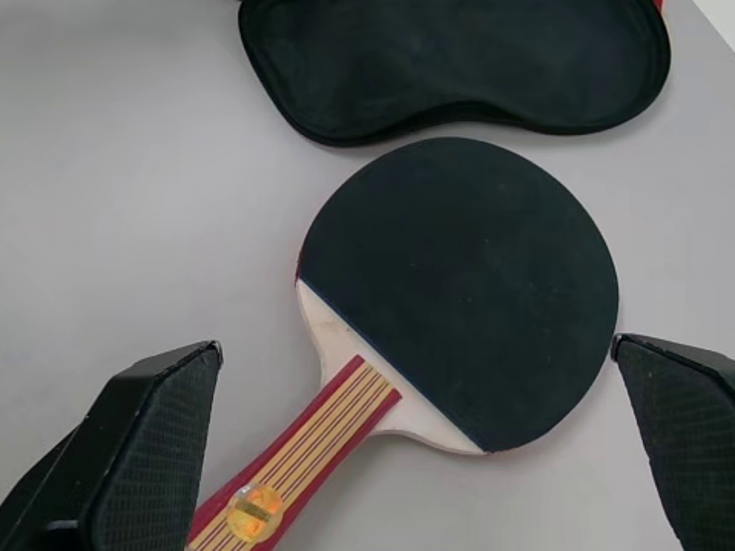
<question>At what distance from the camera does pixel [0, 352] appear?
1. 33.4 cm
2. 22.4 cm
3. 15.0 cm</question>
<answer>2</answer>
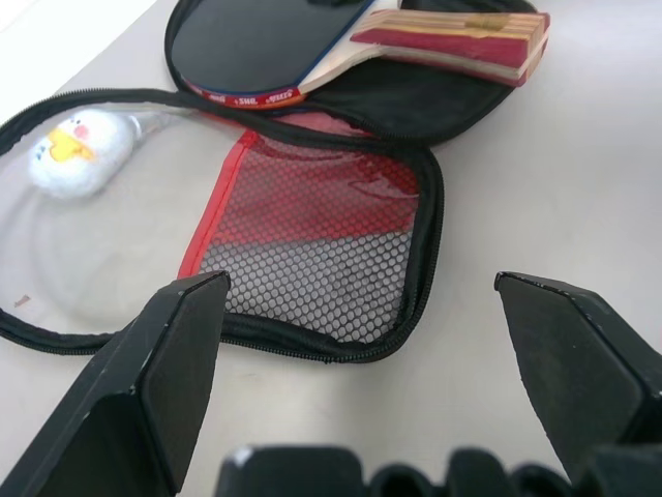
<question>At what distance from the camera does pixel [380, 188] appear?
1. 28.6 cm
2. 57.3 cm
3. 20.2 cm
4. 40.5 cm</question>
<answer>3</answer>
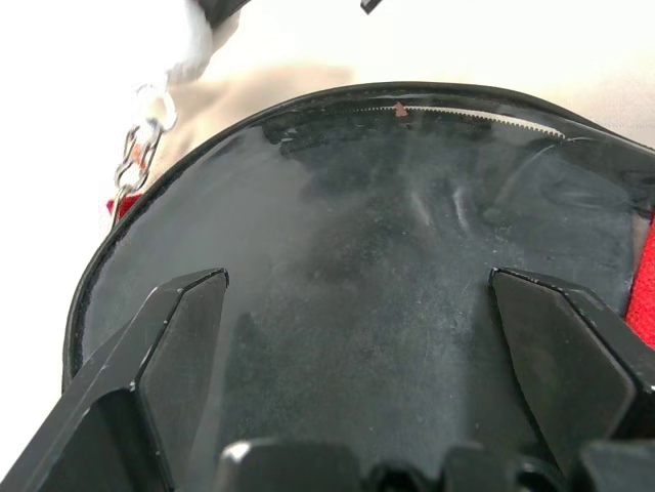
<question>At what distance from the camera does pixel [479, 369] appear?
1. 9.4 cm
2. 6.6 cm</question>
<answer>1</answer>
